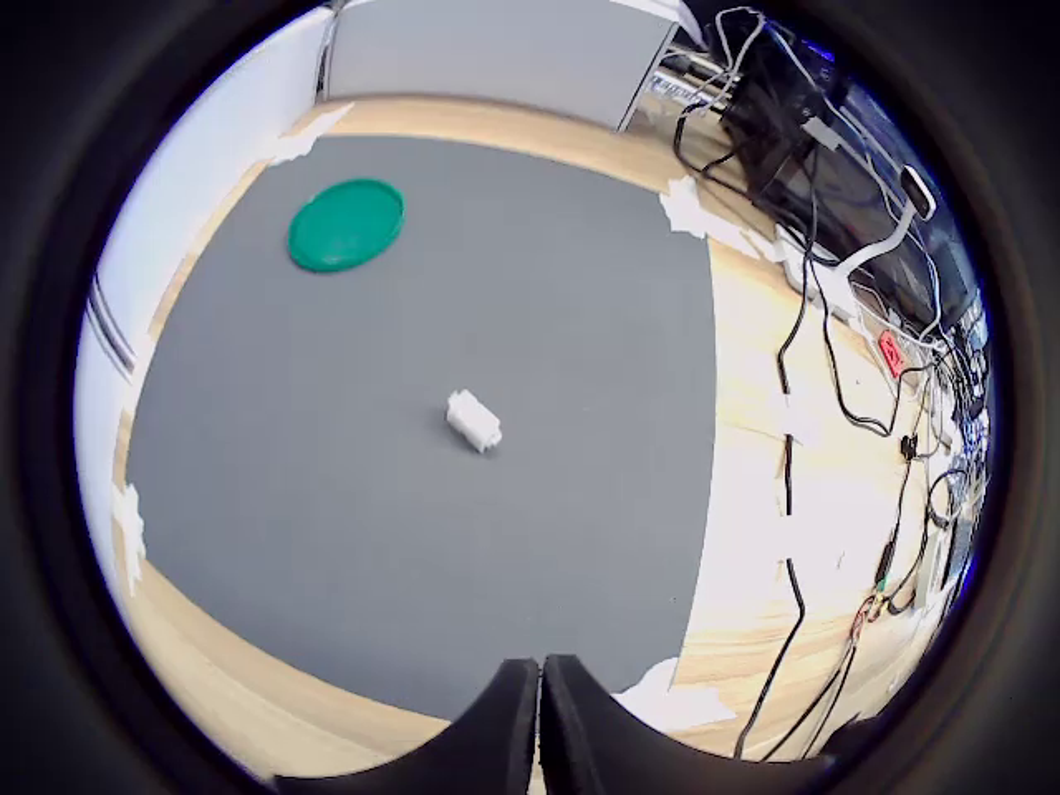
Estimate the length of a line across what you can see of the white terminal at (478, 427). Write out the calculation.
Physical size ≈ 3.2 cm
Opposite edges: (449, 397), (498, 447)
Size in the image = √((498 - 449)² + (447 - 397)²) = 70 px
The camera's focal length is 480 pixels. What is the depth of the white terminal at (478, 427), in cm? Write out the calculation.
Depth = focal length × physical size / size in the image = 480 × 3.2 / 70 = 21.9 cm
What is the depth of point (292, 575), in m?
0.187
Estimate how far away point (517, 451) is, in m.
0.233
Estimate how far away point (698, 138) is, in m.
0.397
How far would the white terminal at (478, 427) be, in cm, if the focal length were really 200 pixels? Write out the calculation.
Depth = focal length × physical size / size in the image = 200 × 3.2 / 70 = 9.1 cm
